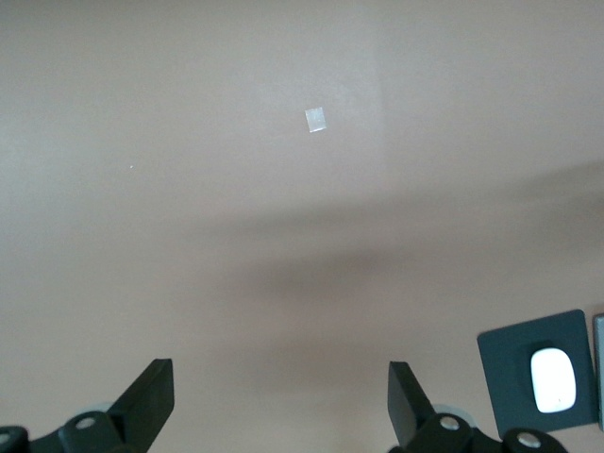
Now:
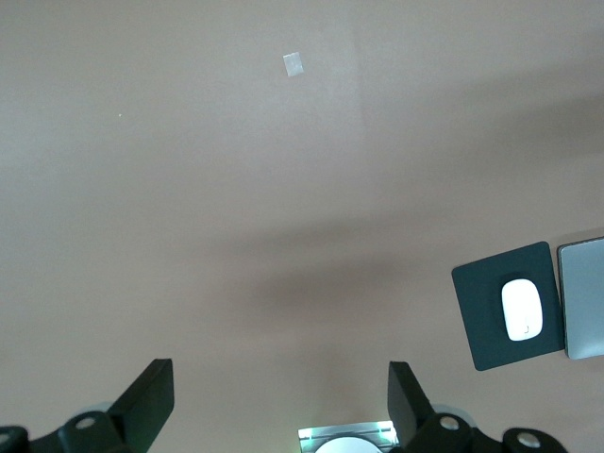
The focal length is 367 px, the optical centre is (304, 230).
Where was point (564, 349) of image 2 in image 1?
[598, 423]
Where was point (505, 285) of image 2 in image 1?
[535, 354]
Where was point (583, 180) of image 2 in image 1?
out of view
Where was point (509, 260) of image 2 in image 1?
[539, 327]
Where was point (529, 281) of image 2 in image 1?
[562, 351]
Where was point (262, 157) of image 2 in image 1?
[280, 213]
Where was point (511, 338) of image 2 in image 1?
[541, 409]
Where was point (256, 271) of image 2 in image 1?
[269, 330]
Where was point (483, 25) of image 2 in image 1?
[520, 84]
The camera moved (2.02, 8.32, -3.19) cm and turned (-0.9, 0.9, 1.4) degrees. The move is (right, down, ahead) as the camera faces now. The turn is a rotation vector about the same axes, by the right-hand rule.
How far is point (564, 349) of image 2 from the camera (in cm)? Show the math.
Match in image 1: (598, 423)
Lens distortion: small
Without the rotation = (598, 423) rotated by (0.9, -0.9, -1.4) degrees = (591, 406)
Parallax in y = 406 - 349 = 57 px
Pixels from centre = 406 - 230 = 176 px
Depth = (focal length * move down - pixels from centre * move ahead) / parallax = (367 * 8.32 - 176 * (-3.19)) / 57 = (3053.44 - (-561.44)) / 57 = 3614.88 / 57 = 63.4 cm
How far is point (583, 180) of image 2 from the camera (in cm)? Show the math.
Match in image 1: out of view, so can't triangulate
Estimated depth ≈ 56.3 cm
